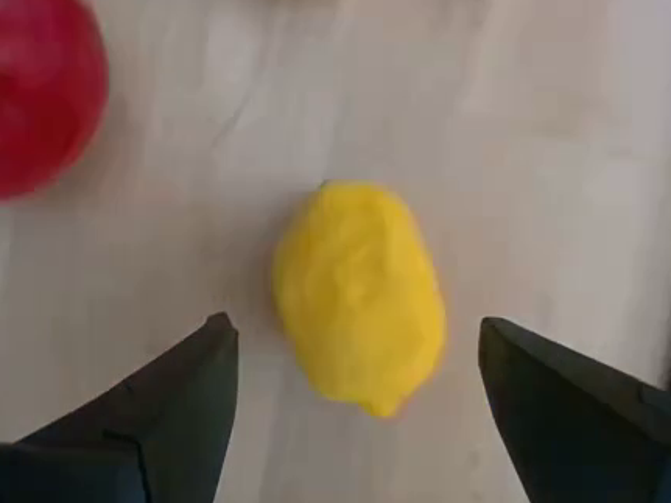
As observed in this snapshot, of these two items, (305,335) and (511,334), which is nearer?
(511,334)

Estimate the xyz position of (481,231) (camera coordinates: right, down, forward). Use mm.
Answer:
(54, -8, 191)

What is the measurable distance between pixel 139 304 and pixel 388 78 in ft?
0.378

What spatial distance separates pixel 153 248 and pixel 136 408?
4.22 inches

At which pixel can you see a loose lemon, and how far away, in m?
(358, 298), 0.135 m

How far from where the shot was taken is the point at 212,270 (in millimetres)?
168

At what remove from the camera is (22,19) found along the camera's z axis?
0.100 meters

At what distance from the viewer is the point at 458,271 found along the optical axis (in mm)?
190

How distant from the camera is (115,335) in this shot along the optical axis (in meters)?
0.162

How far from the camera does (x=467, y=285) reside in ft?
0.627

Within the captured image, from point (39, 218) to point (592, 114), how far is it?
0.202 meters

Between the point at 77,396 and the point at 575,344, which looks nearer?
the point at 77,396

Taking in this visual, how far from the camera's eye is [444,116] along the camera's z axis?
184 millimetres

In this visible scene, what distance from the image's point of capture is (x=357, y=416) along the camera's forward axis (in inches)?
7.25

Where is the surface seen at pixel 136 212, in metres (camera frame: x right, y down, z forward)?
(-0.065, -0.013, 0.161)

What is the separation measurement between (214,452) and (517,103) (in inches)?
6.49

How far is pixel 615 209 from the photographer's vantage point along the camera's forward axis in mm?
205

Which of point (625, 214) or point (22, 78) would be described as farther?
point (625, 214)
